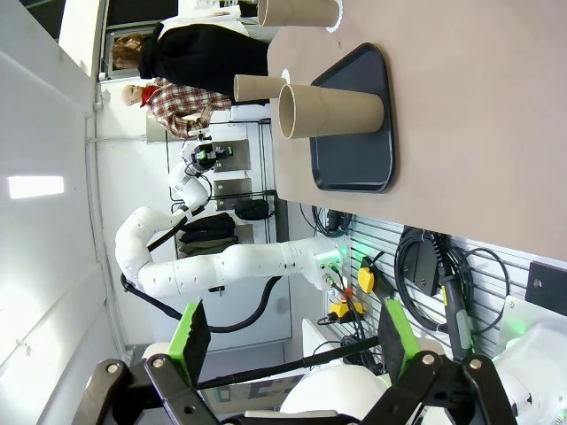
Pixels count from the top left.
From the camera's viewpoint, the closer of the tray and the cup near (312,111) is the cup.
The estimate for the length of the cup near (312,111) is 17.2 cm.
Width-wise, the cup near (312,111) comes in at 7.3 cm.
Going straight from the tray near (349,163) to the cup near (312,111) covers 21.3 cm.
